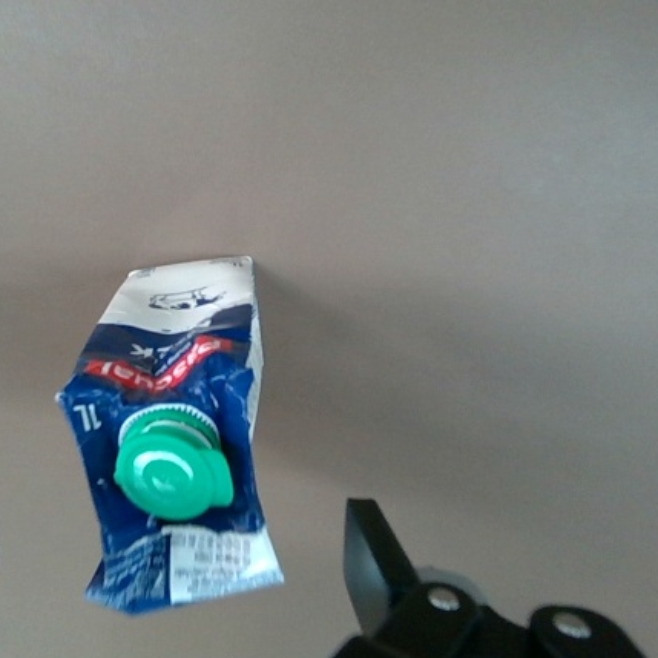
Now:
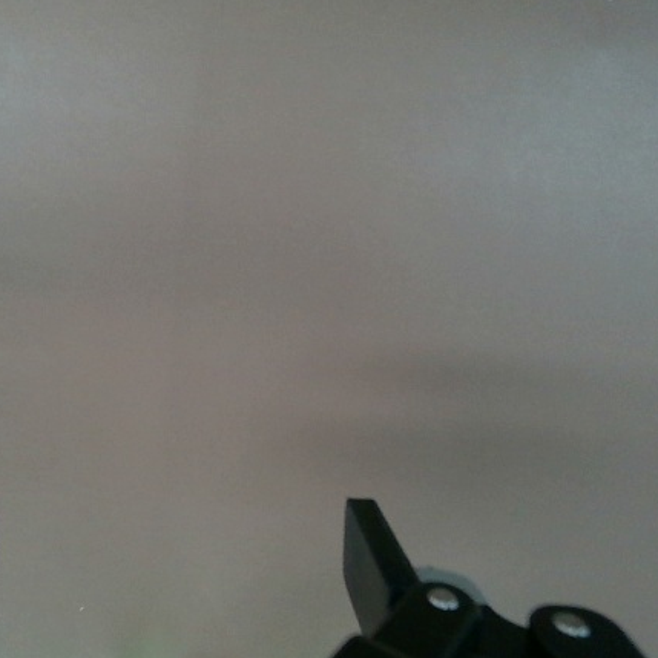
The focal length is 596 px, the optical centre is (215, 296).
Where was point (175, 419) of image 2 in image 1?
hidden
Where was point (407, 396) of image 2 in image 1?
hidden
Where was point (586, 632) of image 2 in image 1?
on the gripper
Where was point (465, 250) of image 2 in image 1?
[605, 428]
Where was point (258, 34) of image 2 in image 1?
[369, 57]
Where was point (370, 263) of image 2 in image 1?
[464, 424]
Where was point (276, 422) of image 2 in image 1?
[286, 608]
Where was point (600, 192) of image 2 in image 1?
out of view
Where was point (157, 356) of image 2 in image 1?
hidden
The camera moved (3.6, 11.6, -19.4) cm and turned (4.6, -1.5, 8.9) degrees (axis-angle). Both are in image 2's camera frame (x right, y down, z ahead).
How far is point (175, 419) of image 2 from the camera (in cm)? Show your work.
Match in image 1: hidden, so can't triangulate
Depth by eye ≈ 59.1 cm
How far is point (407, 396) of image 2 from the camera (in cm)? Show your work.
Match in image 1: hidden, so can't triangulate
Depth by eye ≈ 57.9 cm
